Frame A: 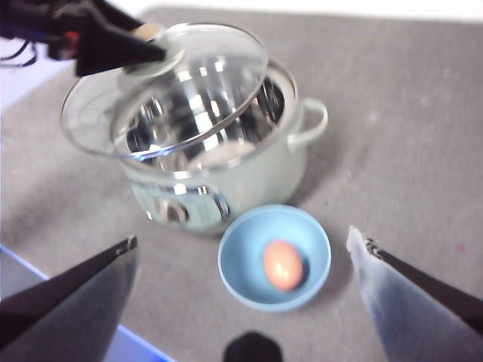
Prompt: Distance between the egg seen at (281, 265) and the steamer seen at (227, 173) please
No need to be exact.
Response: around 116 mm

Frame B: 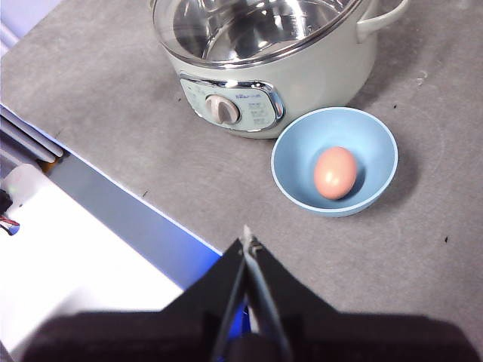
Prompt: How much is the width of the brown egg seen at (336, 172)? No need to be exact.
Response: around 42 mm

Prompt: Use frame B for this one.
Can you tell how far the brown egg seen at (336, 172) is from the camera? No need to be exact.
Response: around 344 mm

